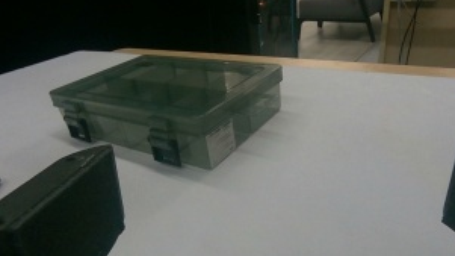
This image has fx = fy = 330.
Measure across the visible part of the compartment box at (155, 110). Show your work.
Real size ≈ 21.7 cm
Opposite edges: (52, 103), (268, 118)
Size in the image = sqrt((268 - 52)^2 + (118 - 103)^2) = 217 px
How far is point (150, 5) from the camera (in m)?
1.276
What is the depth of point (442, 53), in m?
1.397
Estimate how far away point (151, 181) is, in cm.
26.1
